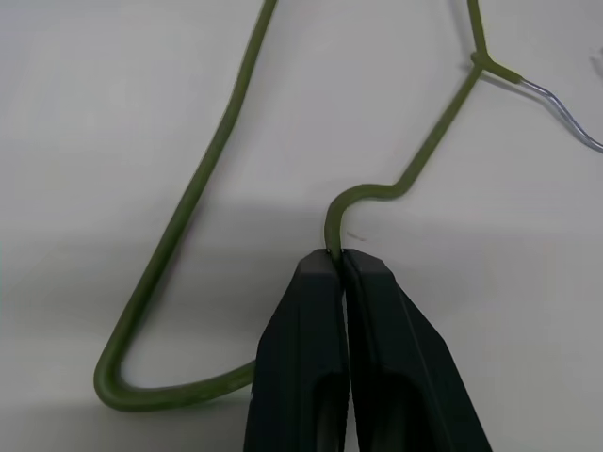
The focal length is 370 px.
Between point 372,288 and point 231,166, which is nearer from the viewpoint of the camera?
point 372,288

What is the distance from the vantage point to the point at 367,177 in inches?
4.60

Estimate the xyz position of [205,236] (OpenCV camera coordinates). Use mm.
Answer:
(-24, 3, 99)

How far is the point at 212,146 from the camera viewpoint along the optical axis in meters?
0.106

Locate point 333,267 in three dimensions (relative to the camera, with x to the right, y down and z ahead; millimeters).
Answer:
(8, 9, 81)

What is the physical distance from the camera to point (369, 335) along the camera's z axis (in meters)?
0.066

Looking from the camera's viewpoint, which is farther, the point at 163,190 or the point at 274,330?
the point at 163,190

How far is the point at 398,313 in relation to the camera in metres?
0.068

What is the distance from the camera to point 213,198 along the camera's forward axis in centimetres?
10.2

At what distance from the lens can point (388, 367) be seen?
6.1cm

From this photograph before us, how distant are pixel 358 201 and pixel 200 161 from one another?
0.155 feet

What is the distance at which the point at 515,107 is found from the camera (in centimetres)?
15.0

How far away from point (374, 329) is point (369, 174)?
0.063m

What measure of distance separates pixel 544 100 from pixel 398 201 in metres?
0.095

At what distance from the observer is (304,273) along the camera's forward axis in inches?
2.99

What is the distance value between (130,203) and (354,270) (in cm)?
6.0

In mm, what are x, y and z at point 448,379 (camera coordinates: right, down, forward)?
(25, 25, 61)

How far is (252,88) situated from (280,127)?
0.015 metres

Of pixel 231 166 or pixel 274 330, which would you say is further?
pixel 231 166

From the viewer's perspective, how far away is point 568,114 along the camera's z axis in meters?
0.156

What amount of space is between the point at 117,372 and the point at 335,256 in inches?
2.26
